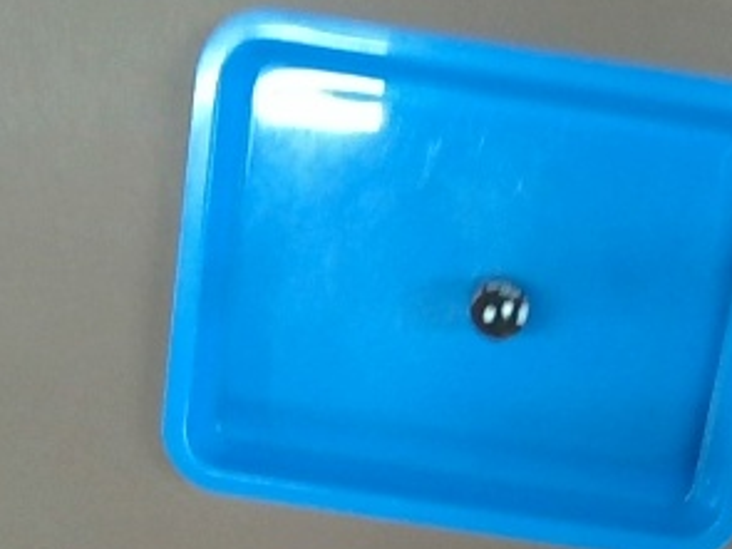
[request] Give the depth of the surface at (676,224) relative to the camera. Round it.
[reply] It's roughly 53 cm from the lens.
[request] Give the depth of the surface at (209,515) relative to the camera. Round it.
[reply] It's roughly 58 cm from the lens.
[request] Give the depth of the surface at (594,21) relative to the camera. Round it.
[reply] It's roughly 52 cm from the lens.
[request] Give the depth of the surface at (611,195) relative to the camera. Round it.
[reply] It's roughly 53 cm from the lens.
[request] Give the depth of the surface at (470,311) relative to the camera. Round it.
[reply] It's roughly 50 cm from the lens.
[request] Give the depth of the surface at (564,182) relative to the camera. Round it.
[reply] It's roughly 53 cm from the lens.
